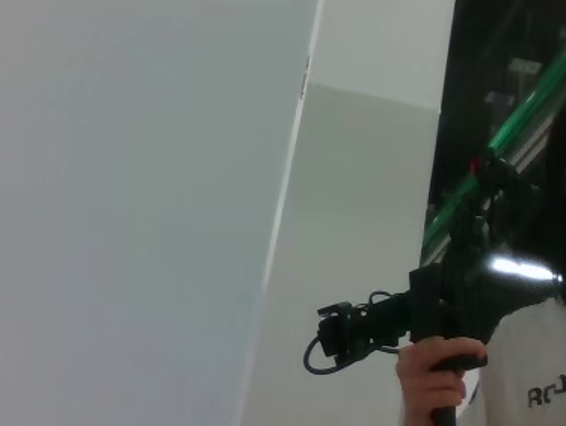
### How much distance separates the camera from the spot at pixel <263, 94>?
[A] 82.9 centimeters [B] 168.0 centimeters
A

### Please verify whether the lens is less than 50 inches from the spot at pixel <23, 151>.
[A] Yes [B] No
A

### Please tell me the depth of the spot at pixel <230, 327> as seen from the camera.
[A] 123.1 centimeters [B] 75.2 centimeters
B

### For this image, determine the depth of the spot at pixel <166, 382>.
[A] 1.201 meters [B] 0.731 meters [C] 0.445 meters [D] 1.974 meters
B

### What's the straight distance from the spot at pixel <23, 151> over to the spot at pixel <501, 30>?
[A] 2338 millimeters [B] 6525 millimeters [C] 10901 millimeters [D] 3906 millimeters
D

